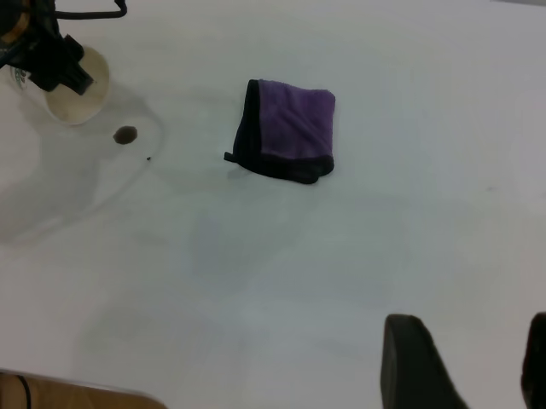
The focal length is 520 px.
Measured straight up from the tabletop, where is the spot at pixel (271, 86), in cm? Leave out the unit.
1.8
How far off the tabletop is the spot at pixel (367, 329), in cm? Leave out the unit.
0.0
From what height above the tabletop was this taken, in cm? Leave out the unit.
46.9
